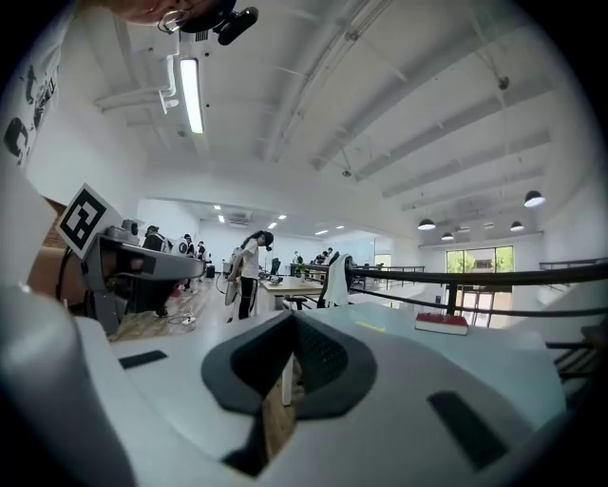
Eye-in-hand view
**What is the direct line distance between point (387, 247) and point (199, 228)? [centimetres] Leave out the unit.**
744.9

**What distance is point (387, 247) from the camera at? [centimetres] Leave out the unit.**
507.7

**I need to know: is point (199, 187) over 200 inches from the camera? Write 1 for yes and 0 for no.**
0

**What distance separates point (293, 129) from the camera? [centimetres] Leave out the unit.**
219.9

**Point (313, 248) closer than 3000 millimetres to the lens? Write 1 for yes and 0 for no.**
0

